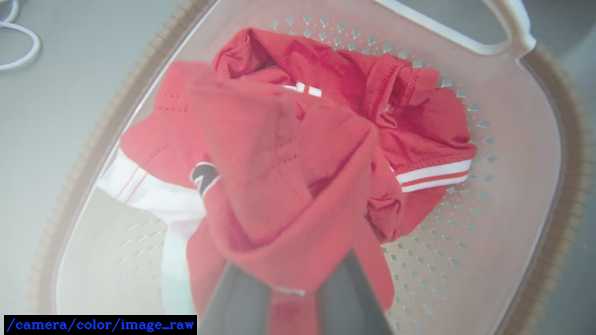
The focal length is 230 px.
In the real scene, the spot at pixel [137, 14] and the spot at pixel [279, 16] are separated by 0.238 m, point to point.
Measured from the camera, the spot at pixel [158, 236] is 0.208 m away.
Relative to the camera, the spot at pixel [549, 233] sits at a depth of 0.099 m.
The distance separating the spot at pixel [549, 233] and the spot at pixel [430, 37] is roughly 0.126 m.
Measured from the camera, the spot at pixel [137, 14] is 0.286 m away.
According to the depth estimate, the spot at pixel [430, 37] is 0.144 m from the camera.
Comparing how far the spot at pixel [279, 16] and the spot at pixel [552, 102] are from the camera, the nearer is the spot at pixel [552, 102].
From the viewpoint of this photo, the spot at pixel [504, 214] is 0.122 m away.
